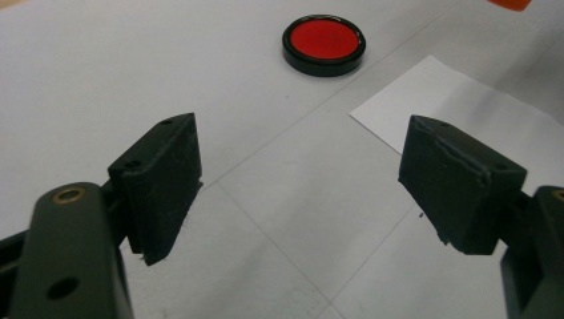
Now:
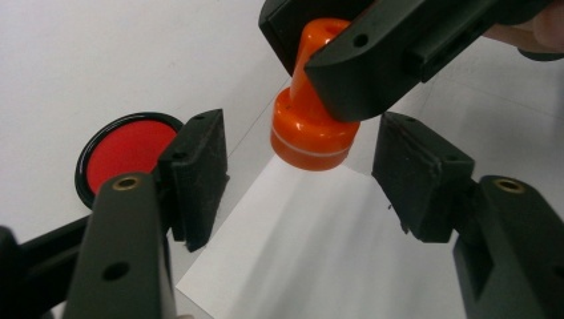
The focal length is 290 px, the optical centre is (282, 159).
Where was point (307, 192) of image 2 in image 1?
[443, 88]
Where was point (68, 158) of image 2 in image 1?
[268, 35]
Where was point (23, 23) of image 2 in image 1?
out of view
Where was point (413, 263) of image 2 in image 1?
[522, 141]
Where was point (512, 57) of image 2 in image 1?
out of view
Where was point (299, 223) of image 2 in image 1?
[436, 103]
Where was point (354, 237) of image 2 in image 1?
[477, 118]
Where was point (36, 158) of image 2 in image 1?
[245, 31]
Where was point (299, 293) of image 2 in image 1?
hidden
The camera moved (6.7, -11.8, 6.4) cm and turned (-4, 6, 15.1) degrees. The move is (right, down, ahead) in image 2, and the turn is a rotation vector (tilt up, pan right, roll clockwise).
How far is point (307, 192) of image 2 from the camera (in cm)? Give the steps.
Match in image 1: (443, 88)
Lens distortion: small
With the camera's turn undone = (443, 88) rotated by (4, -6, -15.1) degrees = (383, 35)
Shift in y = 35 - 192 = -157 px
Pixels from centre = 35 - 159 = -124 px
Depth = (focal length * move down - pixels from centre * move ahead) / shift = (290 * (-11.8) - (-124) * 6.4) / (-157) = (-3422 - (-793.6)) / (-157) = -2628.4 / (-157) = 16.7 cm
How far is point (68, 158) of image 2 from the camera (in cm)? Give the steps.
Match in image 1: (268, 35)
Lens distortion: small
With the camera's turn undone = (268, 35) rotated by (4, -6, -15.1) degrees = (200, 21)
Shift in y = 21 - 158 = -137 px
Pixels from centre = 21 - 159 = -138 px
Depth = (focal length * move down - pixels from centre * move ahead) / shift = (290 * (-11.8) - (-138) * 6.4) / (-137) = (-3422 - (-883.2)) / (-137) = -2538.8 / (-137) = 18.5 cm
